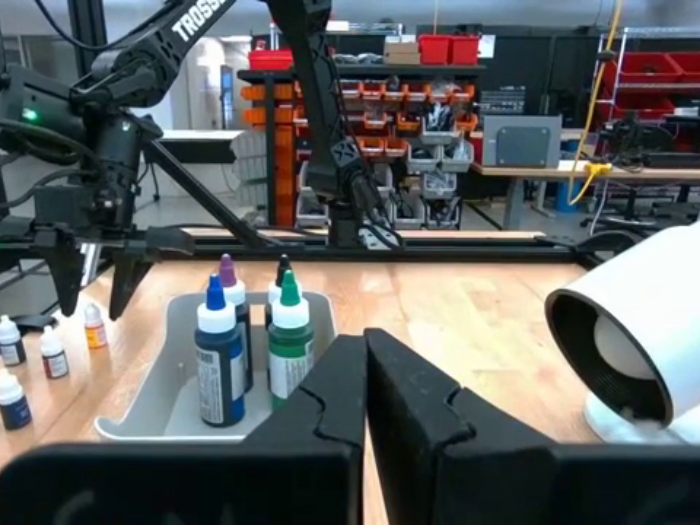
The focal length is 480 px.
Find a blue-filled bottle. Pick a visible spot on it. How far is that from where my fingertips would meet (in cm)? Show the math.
Where the fingertips would meet: pixel (363, 345), depth ≈ 10.9 cm
Blue-filled bottle: pixel (218, 355), depth ≈ 34.2 cm
Ahead = object depth − fingertip depth = 34.2 − 10.9 = 23.3 cm
Right of the fingertips ≈ -8.2 cm
Down from the fingertips ≈ 4.7 cm
Distance = √(ahead² + right² + down²) = √(23.3² + (-8.2)² + 4.7²) = 25.1 cm
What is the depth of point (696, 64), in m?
3.499
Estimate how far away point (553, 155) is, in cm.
215.2
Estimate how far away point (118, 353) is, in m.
0.473
